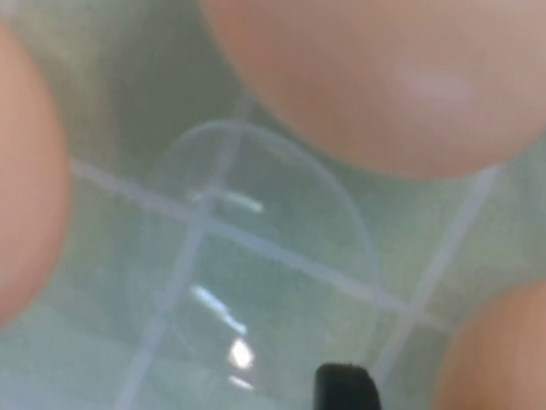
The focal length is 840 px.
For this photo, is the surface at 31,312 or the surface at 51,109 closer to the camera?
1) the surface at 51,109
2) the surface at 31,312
1) the surface at 51,109
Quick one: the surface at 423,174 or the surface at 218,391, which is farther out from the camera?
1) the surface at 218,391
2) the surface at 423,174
1) the surface at 218,391
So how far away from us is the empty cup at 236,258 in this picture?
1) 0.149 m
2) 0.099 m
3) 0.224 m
1) 0.149 m
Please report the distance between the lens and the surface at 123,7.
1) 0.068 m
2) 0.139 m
2) 0.139 m
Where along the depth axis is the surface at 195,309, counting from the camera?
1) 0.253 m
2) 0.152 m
2) 0.152 m
